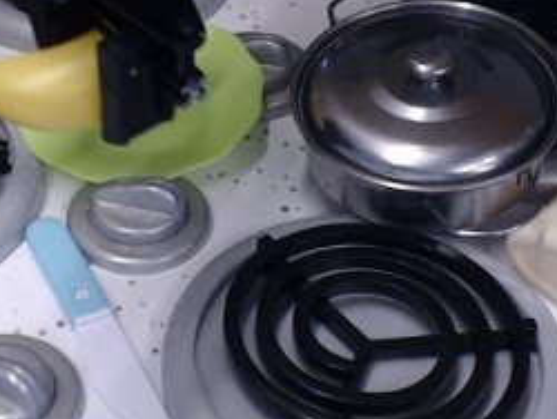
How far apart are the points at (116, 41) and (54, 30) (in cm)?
4.8
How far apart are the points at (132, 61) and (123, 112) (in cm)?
2.4
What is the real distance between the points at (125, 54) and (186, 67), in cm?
2.1
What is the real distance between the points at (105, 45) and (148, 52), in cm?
1.4
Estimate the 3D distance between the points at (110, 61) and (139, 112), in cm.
3.7
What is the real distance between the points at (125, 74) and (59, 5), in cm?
5.0
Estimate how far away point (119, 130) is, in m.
0.470
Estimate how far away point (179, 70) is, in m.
0.434
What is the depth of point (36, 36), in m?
0.488
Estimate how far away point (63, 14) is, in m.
0.481
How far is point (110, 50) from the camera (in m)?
0.442
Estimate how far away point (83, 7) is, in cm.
46.4
